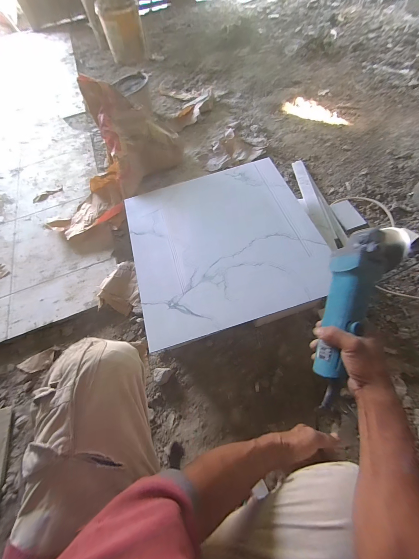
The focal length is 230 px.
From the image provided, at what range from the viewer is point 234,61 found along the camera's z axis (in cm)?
172.4

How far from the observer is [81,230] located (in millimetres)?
921

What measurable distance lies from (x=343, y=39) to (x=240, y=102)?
4.106ft

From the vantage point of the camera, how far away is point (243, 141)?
115.9 cm

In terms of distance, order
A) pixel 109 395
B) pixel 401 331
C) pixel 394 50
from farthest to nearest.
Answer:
pixel 394 50
pixel 401 331
pixel 109 395

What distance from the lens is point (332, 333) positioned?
0.361m

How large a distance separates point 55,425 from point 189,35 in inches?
114.25

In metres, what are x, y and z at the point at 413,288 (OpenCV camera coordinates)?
(0.678, 0.030, 0.777)

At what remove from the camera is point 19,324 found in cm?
80.4

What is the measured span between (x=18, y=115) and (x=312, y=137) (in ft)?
6.108

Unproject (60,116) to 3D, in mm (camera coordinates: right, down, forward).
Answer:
(-936, -1021, 1430)

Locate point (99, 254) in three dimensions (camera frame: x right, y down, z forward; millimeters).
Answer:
(-425, -97, 894)

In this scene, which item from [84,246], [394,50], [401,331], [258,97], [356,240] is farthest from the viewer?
[394,50]

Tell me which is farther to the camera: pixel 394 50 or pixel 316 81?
pixel 394 50

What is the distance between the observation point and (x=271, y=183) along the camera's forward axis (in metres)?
0.854

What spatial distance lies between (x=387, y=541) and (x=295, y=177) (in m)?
1.082

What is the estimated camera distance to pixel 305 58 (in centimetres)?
163.3

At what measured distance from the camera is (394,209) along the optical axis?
91.7 cm

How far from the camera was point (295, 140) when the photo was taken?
1.178 meters

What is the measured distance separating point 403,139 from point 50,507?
170.7 cm

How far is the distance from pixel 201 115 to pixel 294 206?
36.25 inches

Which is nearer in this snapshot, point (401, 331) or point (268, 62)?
point (401, 331)

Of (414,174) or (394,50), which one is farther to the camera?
(394,50)
